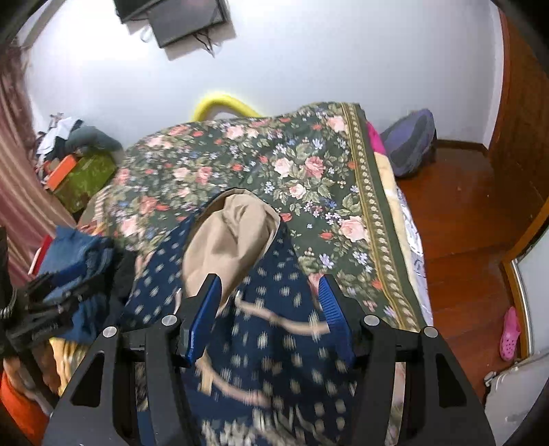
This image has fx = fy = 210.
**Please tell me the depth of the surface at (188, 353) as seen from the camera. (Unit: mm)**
61 millimeters or so.

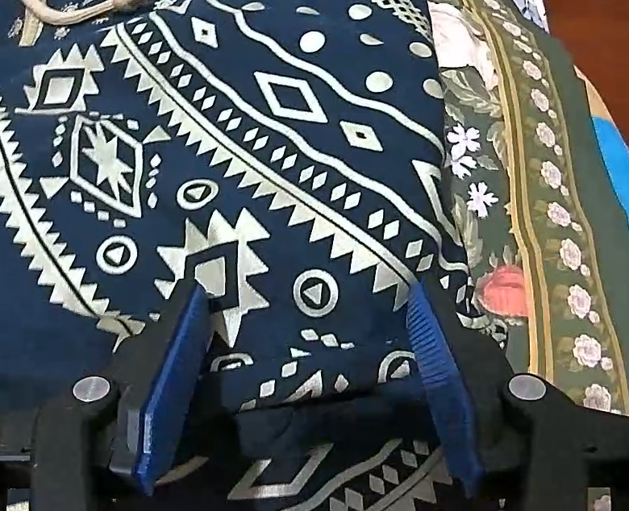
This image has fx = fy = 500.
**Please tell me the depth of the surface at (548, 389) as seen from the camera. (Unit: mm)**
78 millimeters or so.

